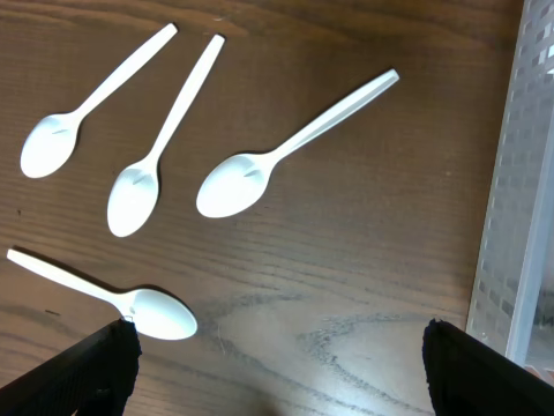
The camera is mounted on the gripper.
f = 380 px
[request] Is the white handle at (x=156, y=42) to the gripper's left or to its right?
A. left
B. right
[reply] A.
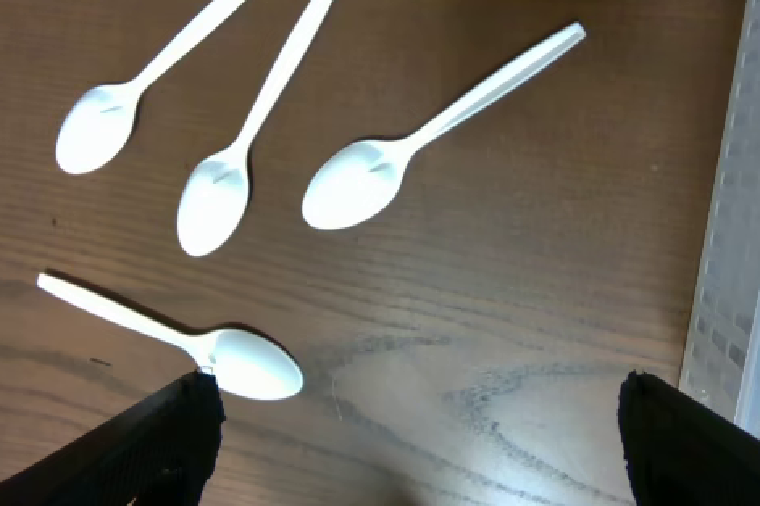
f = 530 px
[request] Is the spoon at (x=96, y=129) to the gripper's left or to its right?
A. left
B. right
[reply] A.
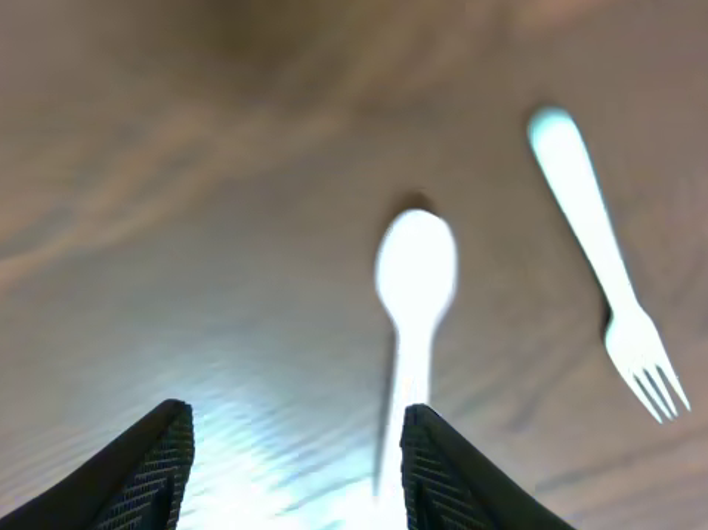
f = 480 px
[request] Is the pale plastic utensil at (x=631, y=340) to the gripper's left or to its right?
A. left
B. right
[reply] B.
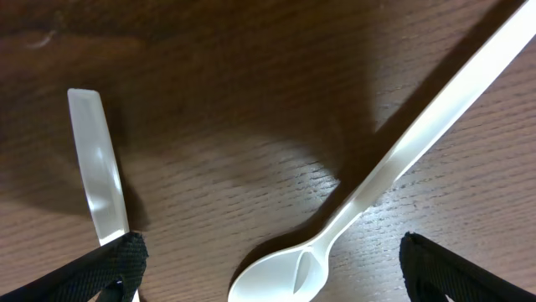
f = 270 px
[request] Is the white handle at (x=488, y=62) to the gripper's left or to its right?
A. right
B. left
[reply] A.
